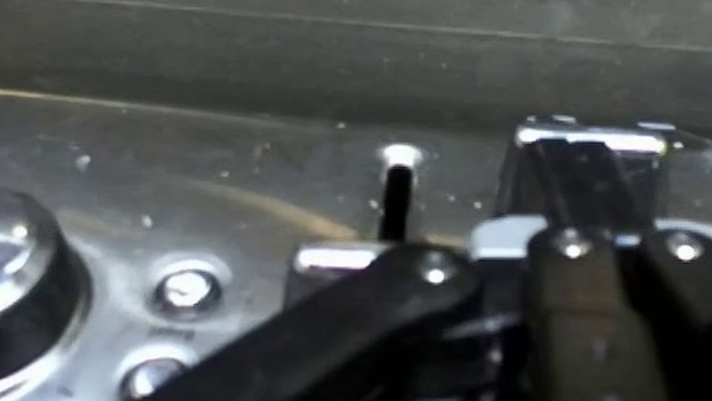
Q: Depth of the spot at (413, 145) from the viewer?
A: Around 8.1 in
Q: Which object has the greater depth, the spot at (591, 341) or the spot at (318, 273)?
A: The spot at (318, 273)
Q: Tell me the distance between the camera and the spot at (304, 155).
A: Around 7.9 in
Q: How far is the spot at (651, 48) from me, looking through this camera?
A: Around 9.3 in
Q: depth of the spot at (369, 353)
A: Around 4.2 in
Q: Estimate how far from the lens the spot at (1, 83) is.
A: Around 8.6 in
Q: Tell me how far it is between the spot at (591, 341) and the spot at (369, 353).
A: Around 0.9 in
